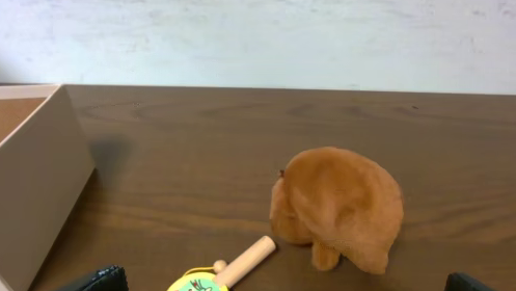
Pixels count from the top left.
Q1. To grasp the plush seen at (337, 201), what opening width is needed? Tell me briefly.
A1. Probably around 4.2 in.

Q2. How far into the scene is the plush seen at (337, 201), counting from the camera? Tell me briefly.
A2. 9.7 in, roughly.

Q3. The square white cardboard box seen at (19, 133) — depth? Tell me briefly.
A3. Its depth is about 10.2 in.

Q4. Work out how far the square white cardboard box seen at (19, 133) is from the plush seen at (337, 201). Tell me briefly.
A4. Best guess: 9.9 in.

